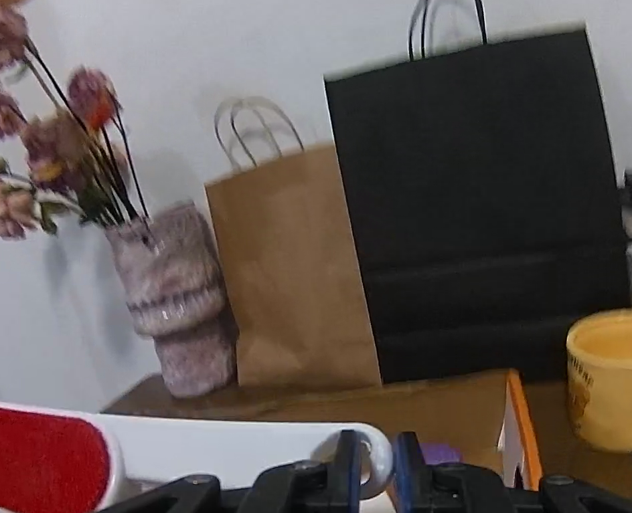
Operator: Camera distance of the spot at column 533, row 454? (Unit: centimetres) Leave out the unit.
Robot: 22.5
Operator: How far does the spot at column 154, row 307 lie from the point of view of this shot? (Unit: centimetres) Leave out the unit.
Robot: 58.8
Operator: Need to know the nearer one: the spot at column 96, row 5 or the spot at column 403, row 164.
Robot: spot at column 403, row 164
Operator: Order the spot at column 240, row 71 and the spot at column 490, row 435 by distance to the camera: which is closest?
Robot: spot at column 490, row 435
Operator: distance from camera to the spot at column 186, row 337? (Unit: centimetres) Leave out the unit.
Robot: 60.9
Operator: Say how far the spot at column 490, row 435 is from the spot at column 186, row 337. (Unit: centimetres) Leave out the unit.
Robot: 40.1
